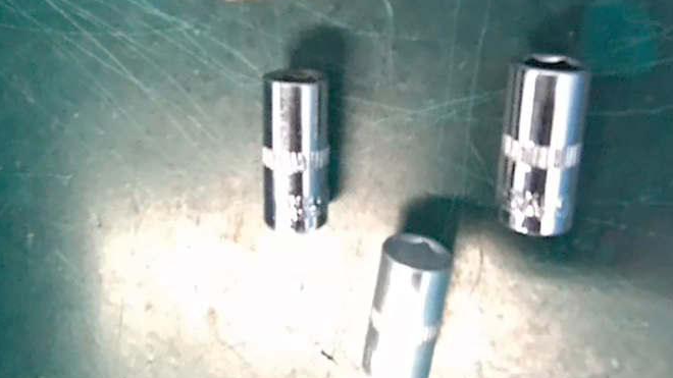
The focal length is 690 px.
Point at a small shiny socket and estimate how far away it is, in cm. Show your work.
Location: (538, 173)
Opposite edges: (502, 140), (581, 149)
Apparent size = √((581 - 502)² + (149 - 140)²) = 80 px
Physical size ≈ 1.2 cm
Distance = focal length · physical size / apparent size = 690 · 1.2 / 80 = 10.3 cm
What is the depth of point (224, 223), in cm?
13.7
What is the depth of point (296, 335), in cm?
13.9
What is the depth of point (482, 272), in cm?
12.7
